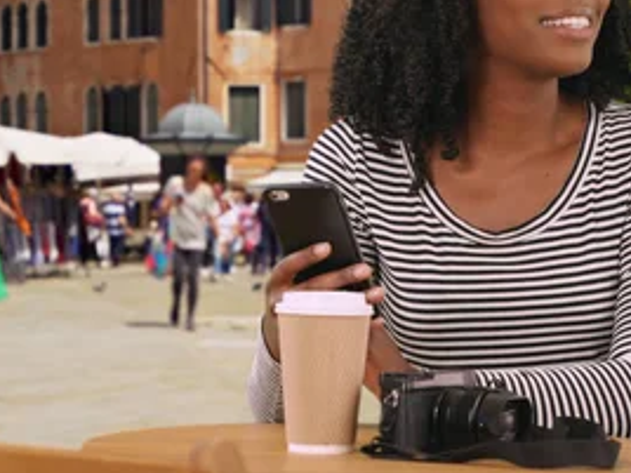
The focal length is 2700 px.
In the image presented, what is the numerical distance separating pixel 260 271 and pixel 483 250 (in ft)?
148

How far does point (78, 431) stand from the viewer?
13.1 metres

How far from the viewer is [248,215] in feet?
164

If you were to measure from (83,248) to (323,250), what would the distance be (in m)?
45.1

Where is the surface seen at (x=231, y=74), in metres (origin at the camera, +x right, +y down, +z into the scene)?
(-2.08, -4.04, 67.28)

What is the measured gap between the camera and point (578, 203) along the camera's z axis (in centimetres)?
364

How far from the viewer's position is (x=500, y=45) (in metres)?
3.74

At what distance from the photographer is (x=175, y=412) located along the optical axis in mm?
14372

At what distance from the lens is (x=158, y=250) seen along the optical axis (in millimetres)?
40095

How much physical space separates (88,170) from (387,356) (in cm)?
4600

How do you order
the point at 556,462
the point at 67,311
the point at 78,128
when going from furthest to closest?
the point at 78,128 → the point at 67,311 → the point at 556,462

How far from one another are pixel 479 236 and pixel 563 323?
0.17 m

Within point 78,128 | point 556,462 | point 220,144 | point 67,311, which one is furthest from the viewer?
point 78,128

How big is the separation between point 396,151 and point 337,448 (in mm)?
793

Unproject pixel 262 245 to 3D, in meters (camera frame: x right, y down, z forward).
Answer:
(-0.97, 0.17, 49.41)

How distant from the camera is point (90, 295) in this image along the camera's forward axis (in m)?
34.7

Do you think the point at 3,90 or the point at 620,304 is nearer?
the point at 620,304

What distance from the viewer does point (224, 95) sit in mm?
67286

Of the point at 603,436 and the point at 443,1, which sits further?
the point at 443,1

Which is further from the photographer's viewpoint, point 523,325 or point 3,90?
point 3,90

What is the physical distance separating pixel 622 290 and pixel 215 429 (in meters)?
0.58

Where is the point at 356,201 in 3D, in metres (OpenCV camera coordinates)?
(0.06, -0.05, 3.80)

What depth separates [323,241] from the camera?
331 cm
